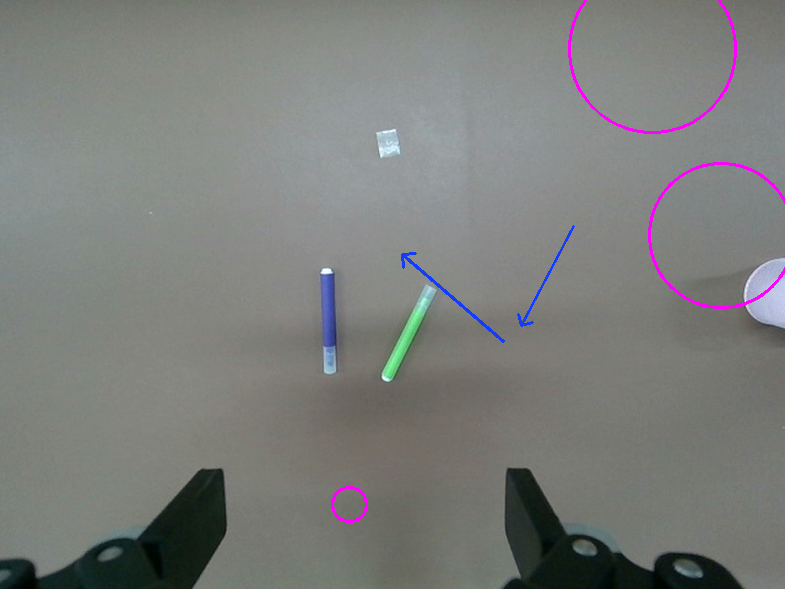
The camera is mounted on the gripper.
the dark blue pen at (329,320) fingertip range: 430 millimeters.
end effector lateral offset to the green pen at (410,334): Right 27 millimeters.
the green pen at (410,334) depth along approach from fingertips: 422 millimeters.
